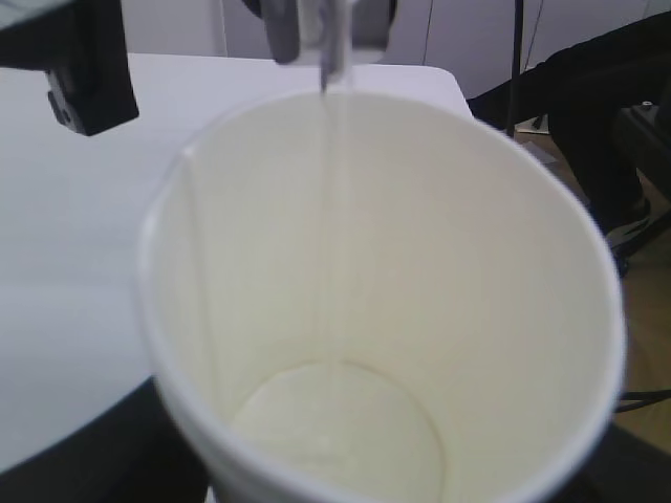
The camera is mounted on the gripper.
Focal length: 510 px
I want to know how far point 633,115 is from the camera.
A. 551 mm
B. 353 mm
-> B.
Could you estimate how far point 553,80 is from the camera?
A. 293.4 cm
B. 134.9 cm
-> B.
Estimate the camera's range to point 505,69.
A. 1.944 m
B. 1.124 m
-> A.
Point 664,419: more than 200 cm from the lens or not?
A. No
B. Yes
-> A.
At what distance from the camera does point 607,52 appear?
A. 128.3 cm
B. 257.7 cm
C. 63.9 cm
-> A.
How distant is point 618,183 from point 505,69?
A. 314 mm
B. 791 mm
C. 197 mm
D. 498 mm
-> B.
